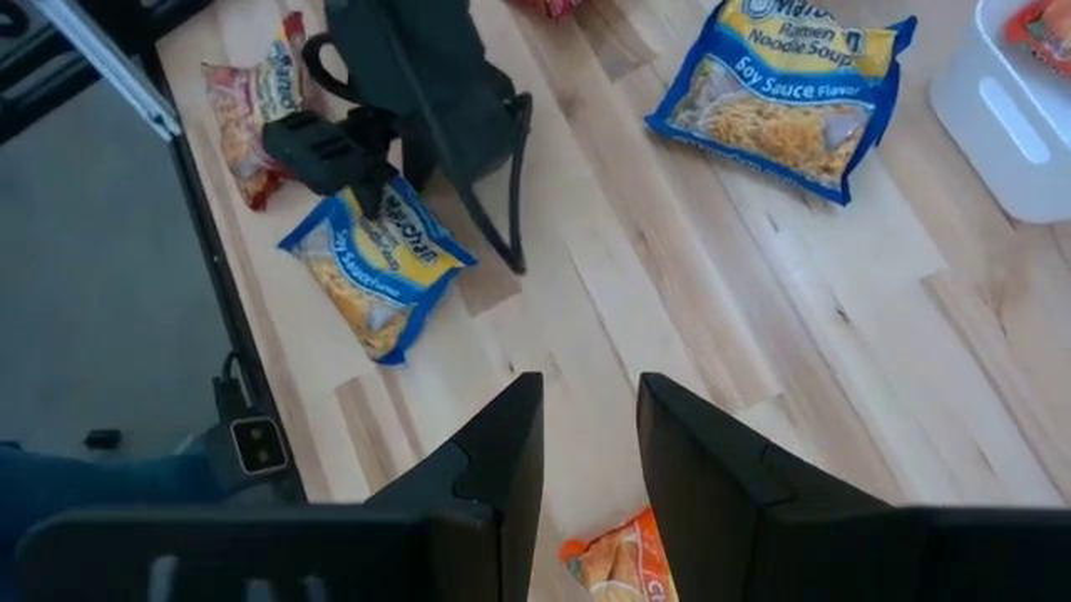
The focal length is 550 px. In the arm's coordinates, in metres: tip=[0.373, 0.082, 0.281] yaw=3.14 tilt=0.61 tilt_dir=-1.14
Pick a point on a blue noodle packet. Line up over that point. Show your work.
Blue noodle packet: at (377, 258)
Spot straight below the gripper: (675, 406)
Error right in the image ≈ -0.206 m
Error up in the image ≈ 0.108 m
Image right, in the arm's axes = (cos(yaw), sin(yaw)) = (cos(3.14), sin(3.14)) = (-1.000, 0.002)
Image up, in the arm's axes = (-sin(yaw), cos(yaw)) = (-0.002, -1.000)
Move = error right * image right + error up * image up = -0.206 * (-1.000, 0.002) + 0.108 * (-0.002, -1.000) = (0.206, -0.108) m
Goal = tip + move = (0.373, 0.082) + (0.206, -0.108) = (0.579, -0.026) m
Distance to move = sqrt(0.206^2 + (-0.108)^2) = 0.233 m
Lined up before moving (within 0.02 m)? 0.233 >= 0.02, so no
